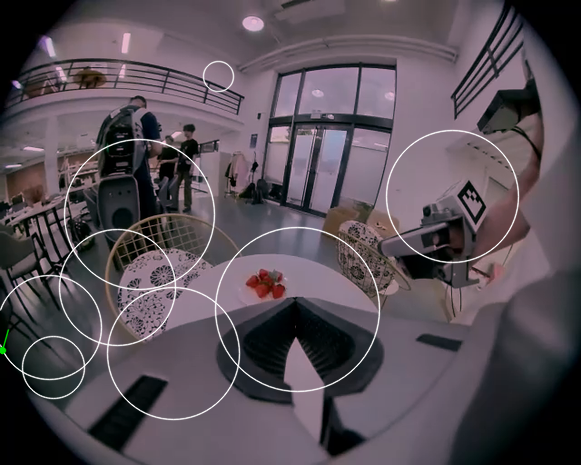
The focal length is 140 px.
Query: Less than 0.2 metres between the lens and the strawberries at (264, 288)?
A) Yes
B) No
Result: B) No
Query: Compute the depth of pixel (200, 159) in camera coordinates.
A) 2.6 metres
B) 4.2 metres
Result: B) 4.2 metres
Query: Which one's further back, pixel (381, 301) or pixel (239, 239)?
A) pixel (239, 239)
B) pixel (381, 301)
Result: A) pixel (239, 239)
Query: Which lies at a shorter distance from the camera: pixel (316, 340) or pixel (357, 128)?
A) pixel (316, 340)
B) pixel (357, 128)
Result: A) pixel (316, 340)
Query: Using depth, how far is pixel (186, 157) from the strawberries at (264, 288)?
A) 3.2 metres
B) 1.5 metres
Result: A) 3.2 metres
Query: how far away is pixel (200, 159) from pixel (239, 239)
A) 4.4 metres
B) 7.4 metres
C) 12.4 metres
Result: A) 4.4 metres
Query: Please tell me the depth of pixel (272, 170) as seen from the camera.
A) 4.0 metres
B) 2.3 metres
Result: A) 4.0 metres
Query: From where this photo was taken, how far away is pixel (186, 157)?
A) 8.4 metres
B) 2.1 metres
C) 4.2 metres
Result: B) 2.1 metres
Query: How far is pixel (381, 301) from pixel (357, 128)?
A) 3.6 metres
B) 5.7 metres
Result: A) 3.6 metres
